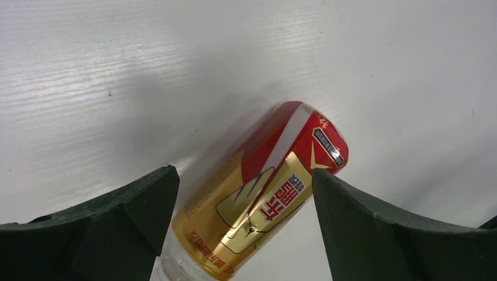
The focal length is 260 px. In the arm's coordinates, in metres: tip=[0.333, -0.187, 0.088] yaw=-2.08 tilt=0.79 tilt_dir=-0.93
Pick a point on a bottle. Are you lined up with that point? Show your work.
Bottle: pixel (252, 195)
Spot straight below the gripper: (212, 146)
Offset right in the image ≈ 0.014 m
Offset up in the image ≈ -0.024 m
Image right, in the arm's axes = (cos(yaw), sin(yaw)) = (cos(-2.08), sin(-2.08)) = (-0.487, -0.873)
Image up, in the arm's axes = (-sin(yaw), cos(yaw)) = (0.873, -0.487)
Move = offset right × image right + offset up × image up = 0.014 × (-0.487, -0.873) + (-0.024) × (0.873, -0.487) = (-0.028, -0.001) m
Target = tip + move = (0.333, -0.187) + (-0.028, -0.001) = (0.305, -0.188) m
Distance to move = √((-0.028)² + (-0.001)²) = 0.028 m
Lined up (within 0.02 m)? 0.028 ≥ 0.02, so no
